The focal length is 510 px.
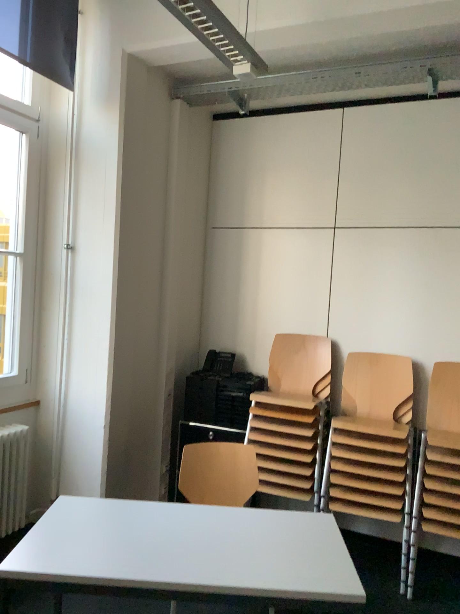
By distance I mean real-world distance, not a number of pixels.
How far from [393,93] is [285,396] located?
211 cm

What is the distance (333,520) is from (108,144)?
2.43 meters

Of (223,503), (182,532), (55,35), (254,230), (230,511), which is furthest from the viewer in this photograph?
(254,230)

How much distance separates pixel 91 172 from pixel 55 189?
29 cm

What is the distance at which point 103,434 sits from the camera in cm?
306

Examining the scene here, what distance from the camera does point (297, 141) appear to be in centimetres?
367

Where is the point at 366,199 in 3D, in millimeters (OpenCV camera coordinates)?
(936, -688, 3475)

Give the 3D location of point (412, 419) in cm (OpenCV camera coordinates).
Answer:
(115, 75, 320)

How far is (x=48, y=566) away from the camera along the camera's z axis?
5.52ft

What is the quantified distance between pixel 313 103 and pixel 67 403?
103 inches

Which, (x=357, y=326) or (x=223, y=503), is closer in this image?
(x=223, y=503)

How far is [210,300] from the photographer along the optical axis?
157 inches

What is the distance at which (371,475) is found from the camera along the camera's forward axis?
2.93 m

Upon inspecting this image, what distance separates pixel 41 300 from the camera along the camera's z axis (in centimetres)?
315

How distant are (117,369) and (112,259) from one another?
0.67 metres

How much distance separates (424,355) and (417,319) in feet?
0.78

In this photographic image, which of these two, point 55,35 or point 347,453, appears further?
point 55,35

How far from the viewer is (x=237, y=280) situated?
3.89 m

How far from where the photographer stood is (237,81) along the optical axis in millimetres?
3383

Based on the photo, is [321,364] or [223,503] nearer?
[223,503]

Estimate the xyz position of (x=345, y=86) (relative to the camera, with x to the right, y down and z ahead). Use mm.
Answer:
(769, -1418, 3385)

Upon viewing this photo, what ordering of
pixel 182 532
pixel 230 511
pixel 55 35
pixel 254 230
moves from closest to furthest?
pixel 182 532
pixel 230 511
pixel 55 35
pixel 254 230

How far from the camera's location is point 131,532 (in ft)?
6.24
